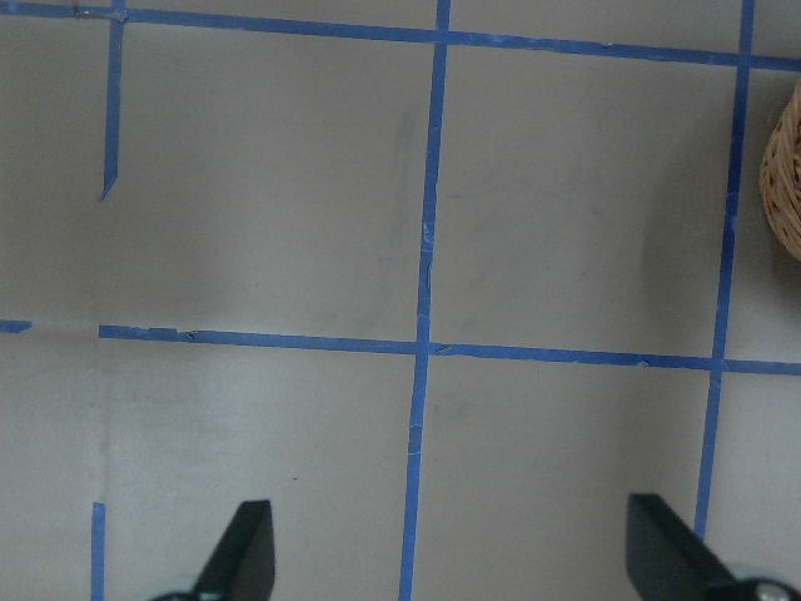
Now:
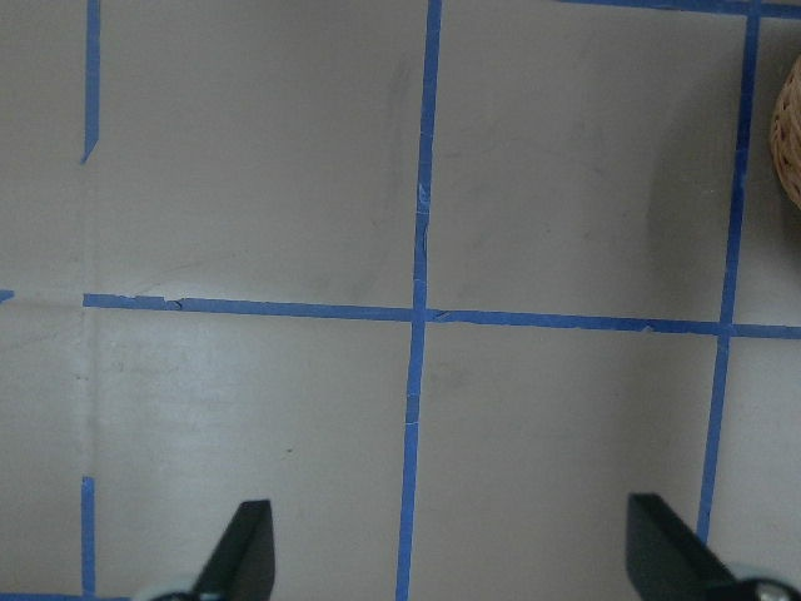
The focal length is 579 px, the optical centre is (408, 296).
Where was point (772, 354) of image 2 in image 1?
[762, 389]
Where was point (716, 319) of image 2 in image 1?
[708, 355]
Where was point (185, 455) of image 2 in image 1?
[194, 482]
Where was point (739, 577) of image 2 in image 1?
on the gripper
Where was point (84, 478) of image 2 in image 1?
[95, 504]
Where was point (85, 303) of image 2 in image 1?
[101, 334]
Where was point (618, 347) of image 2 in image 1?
[614, 381]
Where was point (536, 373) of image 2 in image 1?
[534, 406]
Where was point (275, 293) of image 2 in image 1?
[284, 326]
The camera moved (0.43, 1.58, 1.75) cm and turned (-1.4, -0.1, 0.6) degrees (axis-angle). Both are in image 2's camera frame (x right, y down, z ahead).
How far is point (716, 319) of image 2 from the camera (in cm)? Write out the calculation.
Same point in image 1: (708, 355)
Lens distortion: small
Corrected for the turn = (708, 355) rotated by (1.4, 0.1, -0.6) degrees = (709, 338)
Disparity in y = 338 − 319 = 19 px
Pixels from centre = 338 − 296 = 42 px
Depth = (focal length × move down − pixels from centre × move ahead) / disparity = (579 × 1.58 − 42 × 1.75) / 19 = (914.82 − 73.5) / 19 = 841.32 / 19 = 44.3 cm
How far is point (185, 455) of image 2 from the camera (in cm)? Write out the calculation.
Same point in image 1: (194, 482)
Lens distortion: small
Corrected for the turn = (194, 482) rotated by (1.4, 0.1, -0.6) degrees = (199, 469)
Disparity in x = 199 − 185 = 14 px
Pixels from centre = 199 − 408 = -209 px
Depth = (focal length × move right − pixels from centre × move ahead) / disparity = (579 × 0.43 − (-209) × 1.75) / 14 = (248.97 − (-365.75)) / 14 = 614.72 / 14 = 43.9 cm
